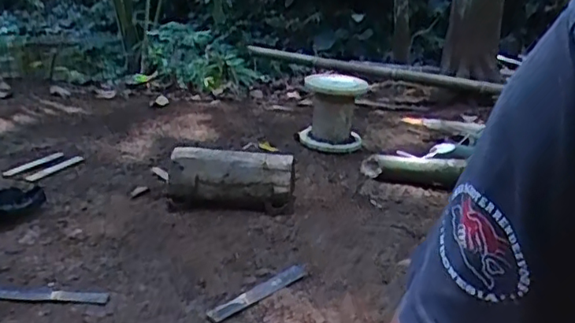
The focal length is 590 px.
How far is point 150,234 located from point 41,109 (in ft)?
3.643

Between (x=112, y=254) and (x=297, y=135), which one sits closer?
(x=112, y=254)

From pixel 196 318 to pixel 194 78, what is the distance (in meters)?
1.773

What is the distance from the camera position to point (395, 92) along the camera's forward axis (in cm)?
254.4

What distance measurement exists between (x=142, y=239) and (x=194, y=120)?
0.769 meters

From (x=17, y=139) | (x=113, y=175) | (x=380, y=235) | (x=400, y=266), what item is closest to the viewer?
(x=400, y=266)

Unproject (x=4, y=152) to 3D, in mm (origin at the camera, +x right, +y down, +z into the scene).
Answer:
(-807, -26, 1670)

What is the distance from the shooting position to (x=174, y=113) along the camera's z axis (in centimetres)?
197.9

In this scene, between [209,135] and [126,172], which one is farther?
[209,135]

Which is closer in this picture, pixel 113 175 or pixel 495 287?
pixel 495 287

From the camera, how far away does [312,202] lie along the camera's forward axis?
4.589 ft

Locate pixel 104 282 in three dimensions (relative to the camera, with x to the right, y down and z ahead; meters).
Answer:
(-0.325, 0.215, 1.041)

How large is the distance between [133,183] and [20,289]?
46.7 centimetres

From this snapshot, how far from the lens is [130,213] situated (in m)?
1.306

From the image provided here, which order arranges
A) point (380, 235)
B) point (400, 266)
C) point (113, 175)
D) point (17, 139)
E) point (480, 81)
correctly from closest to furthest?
point (400, 266)
point (380, 235)
point (113, 175)
point (17, 139)
point (480, 81)

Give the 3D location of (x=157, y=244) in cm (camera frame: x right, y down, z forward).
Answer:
(-26.2, 16.7, 117.7)

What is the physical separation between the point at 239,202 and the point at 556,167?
1.078 meters

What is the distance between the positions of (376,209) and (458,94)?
1.043m

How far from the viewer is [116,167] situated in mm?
1579

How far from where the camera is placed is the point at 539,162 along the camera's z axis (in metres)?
0.257

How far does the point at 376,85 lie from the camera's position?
2.569 meters

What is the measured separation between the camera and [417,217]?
1342 millimetres

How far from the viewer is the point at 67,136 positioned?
1756 millimetres
